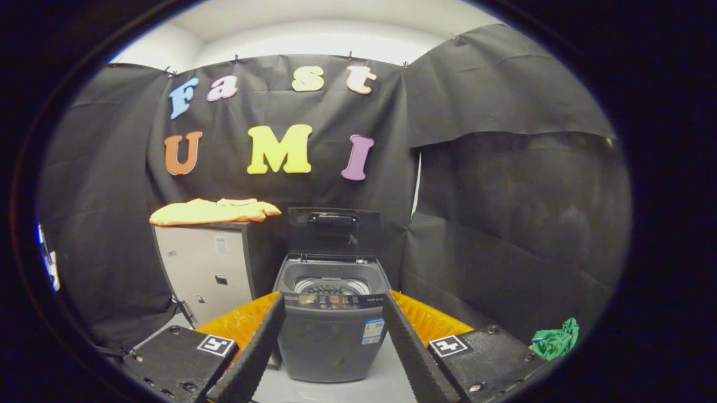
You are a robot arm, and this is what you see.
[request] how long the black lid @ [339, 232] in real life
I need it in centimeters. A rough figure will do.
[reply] Around 37 centimeters, longest side.
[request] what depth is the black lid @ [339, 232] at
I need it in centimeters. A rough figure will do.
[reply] I'd estimate 81 centimeters.
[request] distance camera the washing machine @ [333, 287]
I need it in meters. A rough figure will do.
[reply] Roughly 0.77 meters.
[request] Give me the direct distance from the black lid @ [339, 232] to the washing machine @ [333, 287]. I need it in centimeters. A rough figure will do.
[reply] About 26 centimeters, straight-line.
